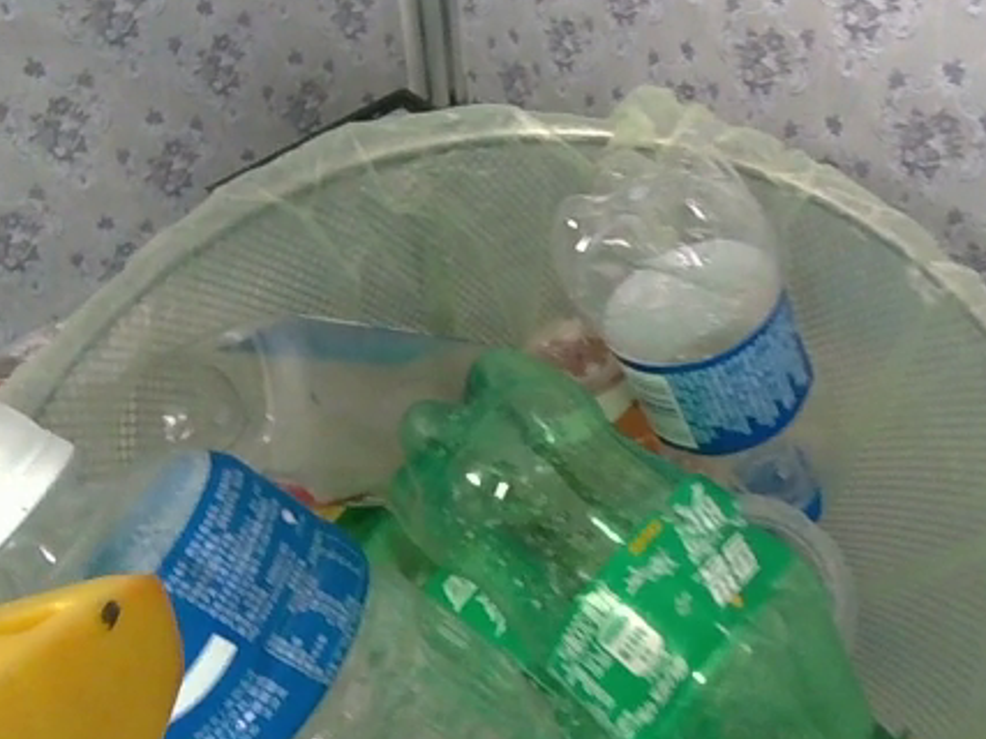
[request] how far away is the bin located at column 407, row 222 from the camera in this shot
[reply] 300 millimetres
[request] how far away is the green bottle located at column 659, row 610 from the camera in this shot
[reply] 199 millimetres
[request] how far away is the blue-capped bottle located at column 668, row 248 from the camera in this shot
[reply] 247 millimetres
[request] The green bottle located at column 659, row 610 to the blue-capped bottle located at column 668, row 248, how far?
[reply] 95 millimetres
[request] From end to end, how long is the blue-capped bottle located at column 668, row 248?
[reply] 143 millimetres
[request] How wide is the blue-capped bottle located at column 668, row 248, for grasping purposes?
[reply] 54 millimetres
